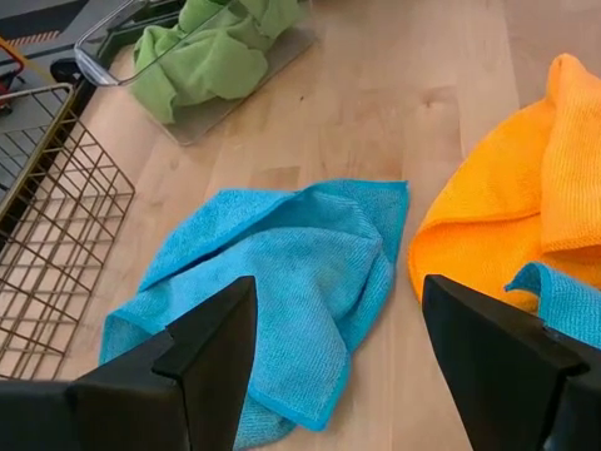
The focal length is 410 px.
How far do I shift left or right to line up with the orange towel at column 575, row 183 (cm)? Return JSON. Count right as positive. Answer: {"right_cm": 14.8}
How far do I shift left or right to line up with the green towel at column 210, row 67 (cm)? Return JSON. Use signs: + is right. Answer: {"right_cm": -10.3}
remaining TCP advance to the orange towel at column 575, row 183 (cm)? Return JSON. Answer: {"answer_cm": 13.3}
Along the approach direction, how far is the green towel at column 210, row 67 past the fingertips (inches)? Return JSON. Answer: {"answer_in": 13.7}
